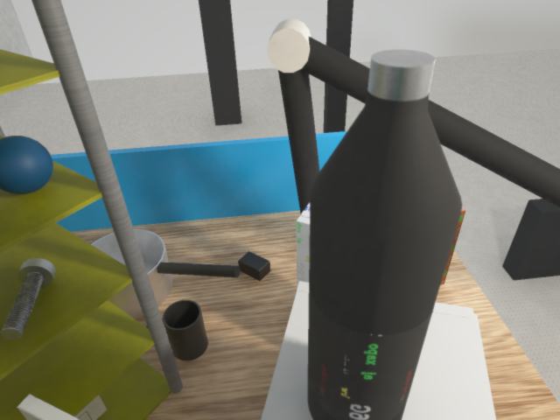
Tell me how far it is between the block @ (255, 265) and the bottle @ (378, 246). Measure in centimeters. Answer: Approximately 66.5 cm
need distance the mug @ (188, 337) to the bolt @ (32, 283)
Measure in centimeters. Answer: Approximately 27.8 cm
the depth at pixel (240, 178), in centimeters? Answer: Approximately 99.0 cm
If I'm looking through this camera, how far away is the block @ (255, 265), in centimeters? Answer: Approximately 86.0 cm
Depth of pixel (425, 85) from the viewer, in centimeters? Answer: Approximately 19.2 cm
